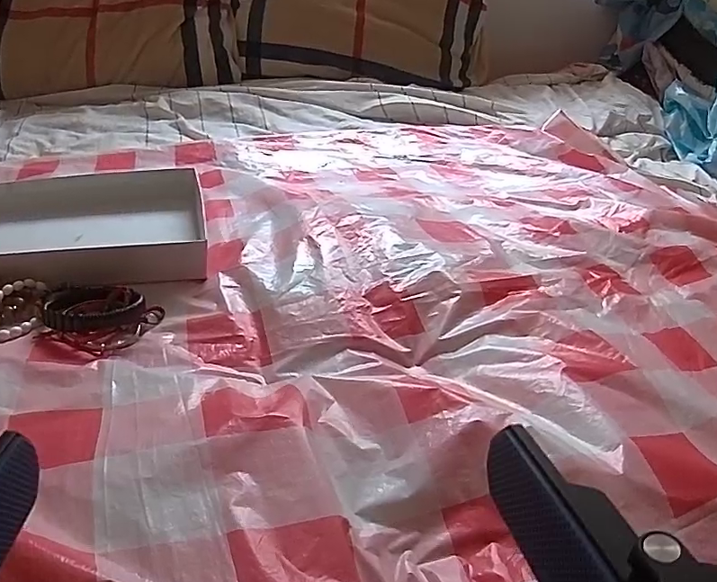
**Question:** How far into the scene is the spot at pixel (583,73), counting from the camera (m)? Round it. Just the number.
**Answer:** 1.25

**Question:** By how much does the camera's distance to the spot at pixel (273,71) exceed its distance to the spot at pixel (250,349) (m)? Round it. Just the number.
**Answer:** 0.72

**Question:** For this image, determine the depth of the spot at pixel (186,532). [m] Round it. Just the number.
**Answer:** 0.21

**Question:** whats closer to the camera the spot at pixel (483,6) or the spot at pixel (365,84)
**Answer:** spot at pixel (365,84)

